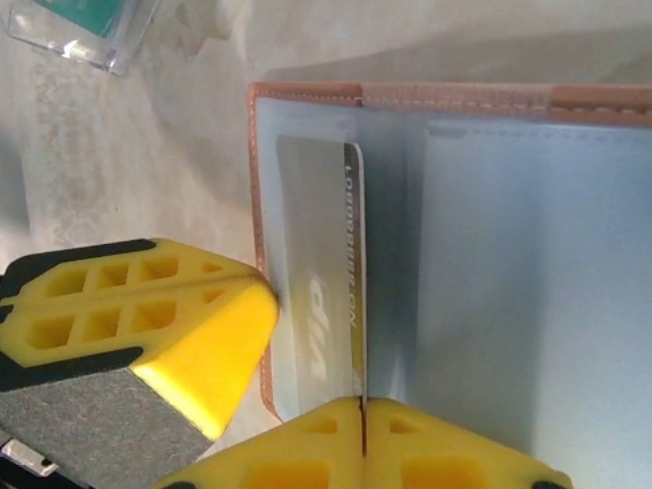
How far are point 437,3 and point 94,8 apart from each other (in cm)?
18.7

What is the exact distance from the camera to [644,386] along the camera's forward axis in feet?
0.230

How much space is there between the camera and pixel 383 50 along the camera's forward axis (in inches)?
4.41

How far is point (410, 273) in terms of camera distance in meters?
0.107

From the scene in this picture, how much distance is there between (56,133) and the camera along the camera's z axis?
42.2 cm

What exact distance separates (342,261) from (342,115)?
3.3 centimetres

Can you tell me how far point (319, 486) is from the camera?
72mm

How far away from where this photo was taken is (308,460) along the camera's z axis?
72 millimetres

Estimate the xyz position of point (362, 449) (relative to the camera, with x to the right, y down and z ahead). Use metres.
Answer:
(0.005, 0.028, 0.073)

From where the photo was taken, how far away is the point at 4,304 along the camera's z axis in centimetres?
13.7

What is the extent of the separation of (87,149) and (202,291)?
0.248 meters

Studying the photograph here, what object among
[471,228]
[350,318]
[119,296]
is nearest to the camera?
[471,228]

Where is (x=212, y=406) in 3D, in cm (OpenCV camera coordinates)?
(-2.8, 4.0, 13.2)

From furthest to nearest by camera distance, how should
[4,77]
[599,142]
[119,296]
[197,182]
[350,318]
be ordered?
1. [4,77]
2. [197,182]
3. [119,296]
4. [350,318]
5. [599,142]

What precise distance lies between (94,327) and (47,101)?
0.372 m

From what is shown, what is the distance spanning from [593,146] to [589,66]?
0.014 metres

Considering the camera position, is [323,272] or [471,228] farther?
[323,272]

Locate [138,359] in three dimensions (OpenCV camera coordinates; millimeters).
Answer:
(-41, 25, 119)

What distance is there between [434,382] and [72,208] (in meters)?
0.374

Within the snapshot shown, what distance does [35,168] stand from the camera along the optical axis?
535mm

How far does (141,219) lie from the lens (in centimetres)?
27.1

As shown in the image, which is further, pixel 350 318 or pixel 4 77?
pixel 4 77

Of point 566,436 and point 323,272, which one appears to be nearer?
point 566,436
